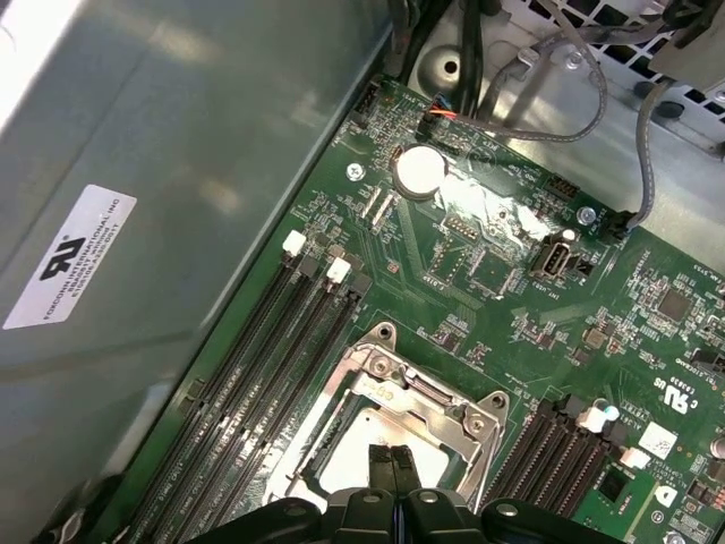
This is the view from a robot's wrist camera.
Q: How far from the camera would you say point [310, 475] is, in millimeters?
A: Roughly 181 mm
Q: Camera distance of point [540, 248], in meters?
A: Roughly 0.191 m
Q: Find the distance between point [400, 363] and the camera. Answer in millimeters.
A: Roughly 184 mm
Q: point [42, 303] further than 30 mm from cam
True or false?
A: True
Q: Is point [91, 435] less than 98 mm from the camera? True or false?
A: False
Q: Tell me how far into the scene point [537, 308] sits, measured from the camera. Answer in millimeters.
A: Roughly 190 mm
